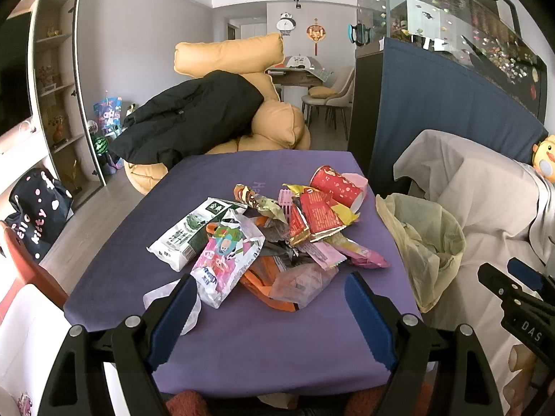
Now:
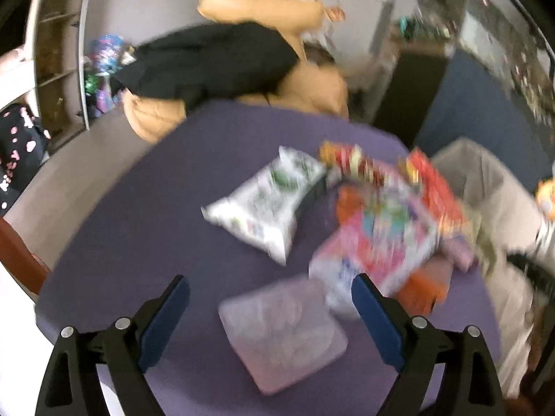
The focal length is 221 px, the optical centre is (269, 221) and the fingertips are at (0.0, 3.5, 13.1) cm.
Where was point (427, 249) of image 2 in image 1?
[251, 257]
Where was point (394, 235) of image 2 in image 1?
[231, 250]
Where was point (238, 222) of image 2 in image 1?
[161, 252]
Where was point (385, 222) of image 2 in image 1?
[227, 241]
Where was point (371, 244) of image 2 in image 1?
[218, 257]
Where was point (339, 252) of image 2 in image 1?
[202, 264]
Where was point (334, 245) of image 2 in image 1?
[200, 260]
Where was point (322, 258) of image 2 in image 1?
[194, 270]
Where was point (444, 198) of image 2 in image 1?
[316, 210]
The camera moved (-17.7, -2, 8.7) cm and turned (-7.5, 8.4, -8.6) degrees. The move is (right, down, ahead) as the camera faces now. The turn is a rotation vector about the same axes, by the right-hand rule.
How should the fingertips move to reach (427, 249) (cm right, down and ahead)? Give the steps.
In image 1: (251, 257)
Lens distortion: too large to triangulate
Depth by eye ≈ 14.1 cm
Right of the camera ≈ 12.5 cm
Down from the camera ≈ 2.2 cm
Offset = (right, down, depth) - fingertips = (12.5, 2.2, 14.1) - (0.0, 3.5, 13.1) = (12.5, -1.3, 1.0) cm
If I closed now, would that point be between the fingertips? no
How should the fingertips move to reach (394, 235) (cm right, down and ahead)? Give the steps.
In image 1: (231, 250)
Lens distortion: too large to triangulate
Depth by eye ≈ 14.9 cm
Right of the camera ≈ 9.6 cm
Down from the camera ≈ 1.1 cm
Offset = (right, down, depth) - fingertips = (9.6, 1.1, 14.9) - (0.0, 3.5, 13.1) = (9.6, -2.4, 1.8) cm
If I closed now, would that point be between the fingertips? no
